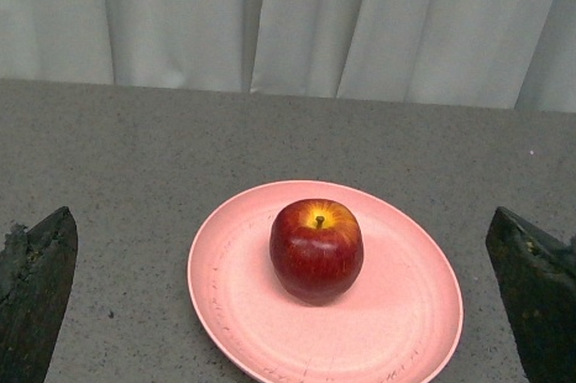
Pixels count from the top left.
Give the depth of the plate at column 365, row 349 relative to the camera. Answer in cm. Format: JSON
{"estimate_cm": 38.3}

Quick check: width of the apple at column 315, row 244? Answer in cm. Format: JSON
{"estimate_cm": 7.4}

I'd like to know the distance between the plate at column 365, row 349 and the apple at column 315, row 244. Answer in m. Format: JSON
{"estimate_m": 0.093}

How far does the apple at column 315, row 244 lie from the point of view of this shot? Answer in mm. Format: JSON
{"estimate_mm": 378}

